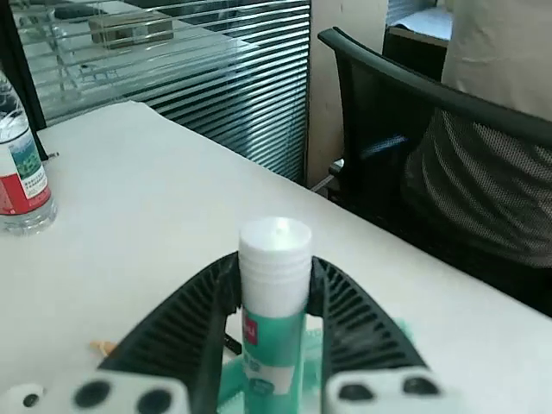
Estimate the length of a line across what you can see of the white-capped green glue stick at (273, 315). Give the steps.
Physical size ≈ 2.1 cm
Opposite edges: (241, 315), (304, 315)
Size in pixels = 304 − 241 = 63 px
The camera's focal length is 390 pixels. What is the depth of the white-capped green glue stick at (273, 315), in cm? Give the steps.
Distance from the camera = focal length × physical size ÷ size in pixels = 390 × 2.1 ÷ 63 = 13.0 cm
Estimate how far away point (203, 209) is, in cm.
51.6
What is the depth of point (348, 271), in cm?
46.2
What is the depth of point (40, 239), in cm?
44.1
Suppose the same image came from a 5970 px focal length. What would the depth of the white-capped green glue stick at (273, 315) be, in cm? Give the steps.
Distance from the camera = focal length × physical size ÷ size in pixels = 5970 × 2.1 ÷ 63 = 199.0 cm
